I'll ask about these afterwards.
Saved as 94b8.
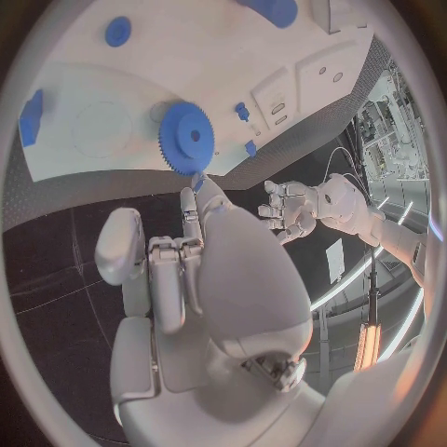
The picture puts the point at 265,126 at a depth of 8.2 inches.
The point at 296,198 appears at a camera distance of 9.6 inches.
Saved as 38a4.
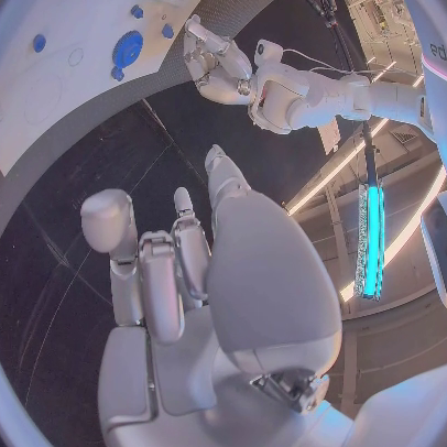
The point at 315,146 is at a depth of 40.9 inches.
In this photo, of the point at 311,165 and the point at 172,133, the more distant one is the point at 311,165.
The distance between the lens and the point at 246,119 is 36.4 inches.
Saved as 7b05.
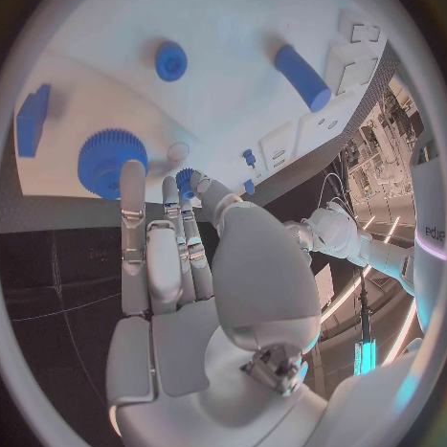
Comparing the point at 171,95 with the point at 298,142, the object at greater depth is the point at 298,142.
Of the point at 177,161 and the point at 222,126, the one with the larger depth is the point at 177,161.
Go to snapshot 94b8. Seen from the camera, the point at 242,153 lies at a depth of 11.1 inches.
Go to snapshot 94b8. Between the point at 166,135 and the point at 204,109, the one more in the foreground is the point at 166,135.
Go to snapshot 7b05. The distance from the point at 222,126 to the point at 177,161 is 2.4 inches.
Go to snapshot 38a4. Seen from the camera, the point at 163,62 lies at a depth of 11.5 inches.
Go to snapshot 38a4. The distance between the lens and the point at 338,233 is 83.0 inches.
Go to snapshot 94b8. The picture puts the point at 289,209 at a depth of 10.1 inches.
